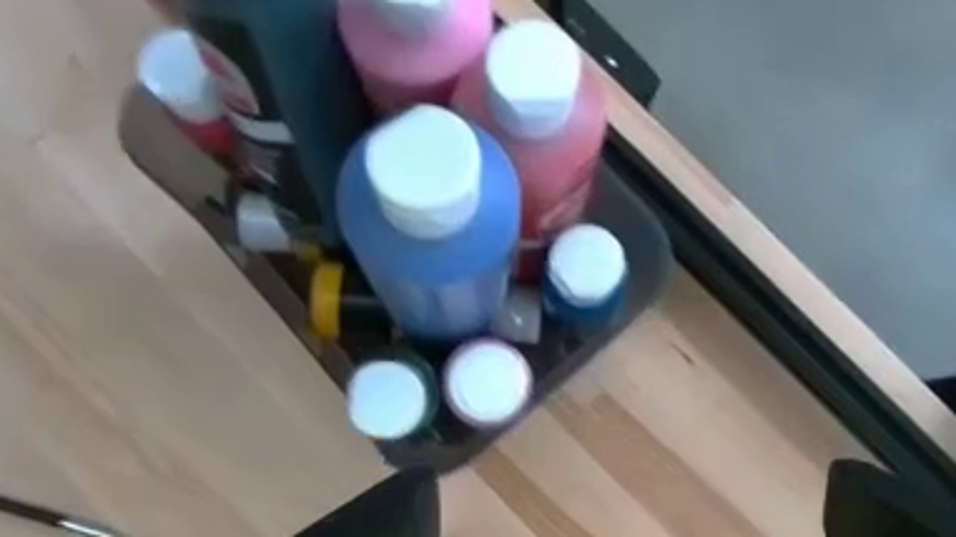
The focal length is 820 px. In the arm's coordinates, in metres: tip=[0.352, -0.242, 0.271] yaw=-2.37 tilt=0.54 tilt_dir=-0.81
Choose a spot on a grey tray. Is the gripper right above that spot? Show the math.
Grey tray: at (641, 259)
Where the gripper would land: (588, 495)
Offset right in the picture ≈ 0.017 m
Offset up in the picture ≈ 0.089 m
Picture right, in the arm's axes = (cos(yaw), sin(yaw)) = (cos(-2.37), sin(-2.37)) = (-0.717, -0.697)
Picture up, in the arm's axes = (-sin(yaw), cos(yaw)) = (0.697, -0.717)
Move = offset right * picture right + offset up * picture up = 0.017 * (-0.717, -0.697) + 0.089 * (0.697, -0.717) = (0.050, -0.076) m
New position = tip + move = (0.352, -0.242) + (0.050, -0.076) = (0.402, -0.318) m
Length of the move = sqrt(0.050^2 + (-0.076)^2) = 0.091 m
Lined up (within 0.02 m)? 0.091 >= 0.02, so no
